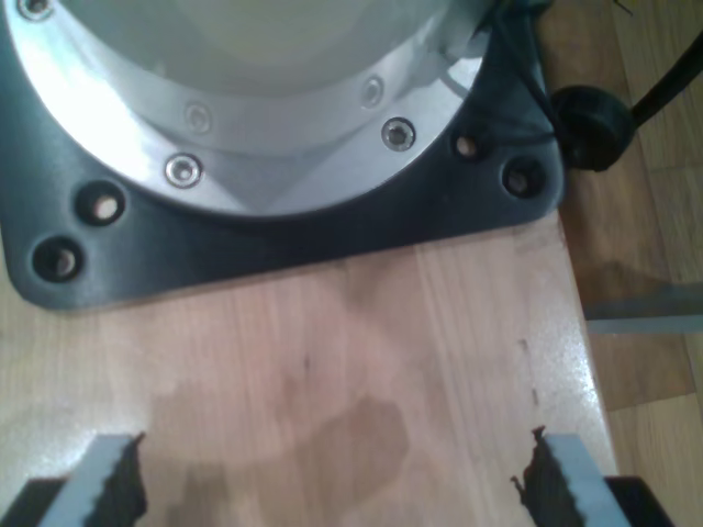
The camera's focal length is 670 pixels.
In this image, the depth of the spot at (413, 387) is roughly 18.3 centimeters.
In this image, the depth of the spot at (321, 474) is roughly 17.8 centimeters.
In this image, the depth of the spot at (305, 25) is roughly 8.0 centimeters.
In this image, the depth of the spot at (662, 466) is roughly 97.0 centimeters.
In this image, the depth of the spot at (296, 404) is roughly 17.9 centimeters.
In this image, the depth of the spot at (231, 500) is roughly 17.5 centimeters.
